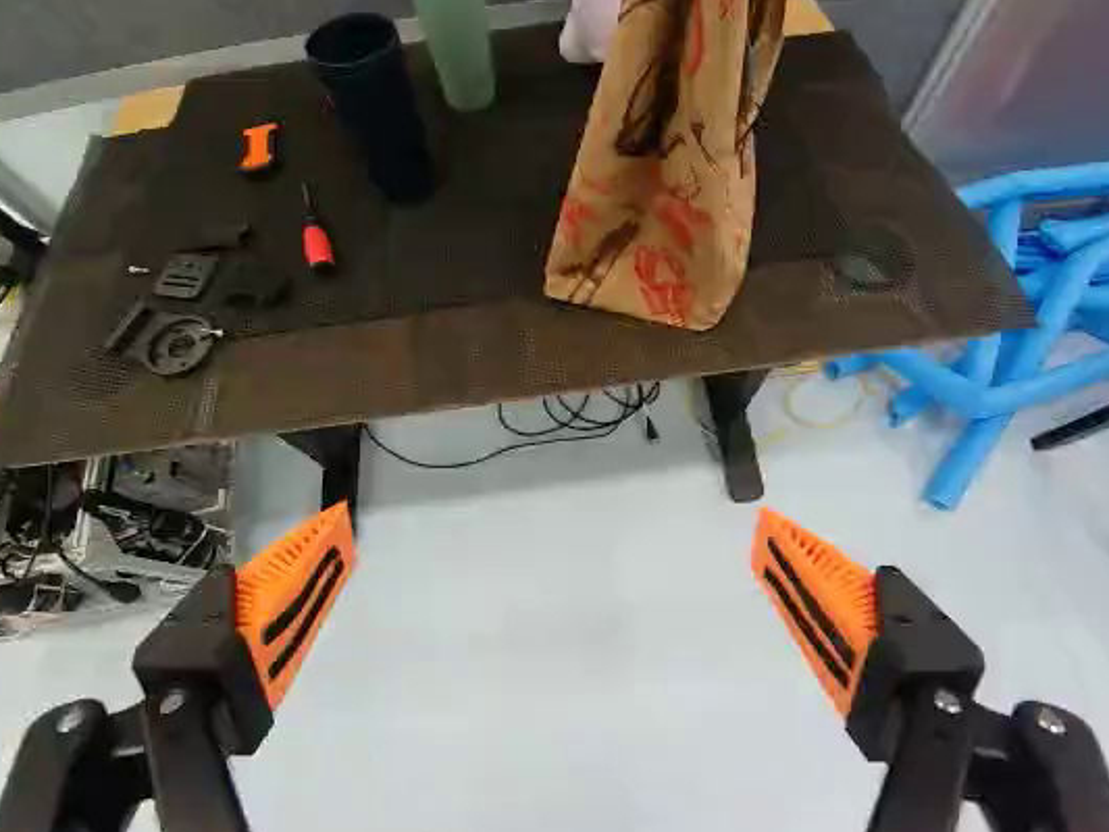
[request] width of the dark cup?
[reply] 0.079 m
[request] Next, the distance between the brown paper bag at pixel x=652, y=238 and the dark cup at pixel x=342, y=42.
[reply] 0.380 m
